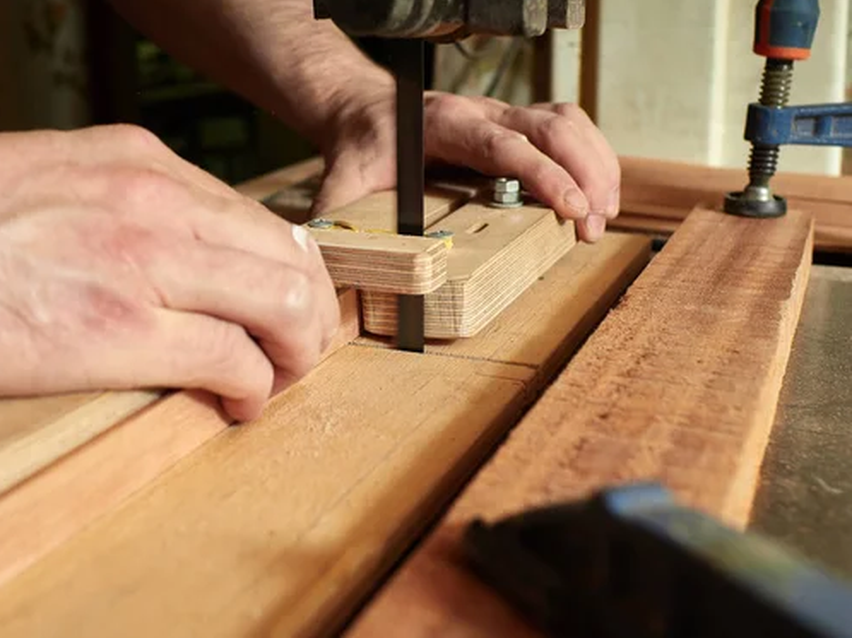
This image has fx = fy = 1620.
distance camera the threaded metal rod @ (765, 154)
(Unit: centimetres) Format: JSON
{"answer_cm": 82.2}

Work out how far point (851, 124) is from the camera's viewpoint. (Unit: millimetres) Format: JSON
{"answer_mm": 822}

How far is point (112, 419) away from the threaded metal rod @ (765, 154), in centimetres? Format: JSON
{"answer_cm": 40.5}

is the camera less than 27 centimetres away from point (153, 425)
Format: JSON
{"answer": false}

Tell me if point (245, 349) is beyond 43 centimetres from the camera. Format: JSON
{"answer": true}

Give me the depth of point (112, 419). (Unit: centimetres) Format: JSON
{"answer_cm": 56.7}

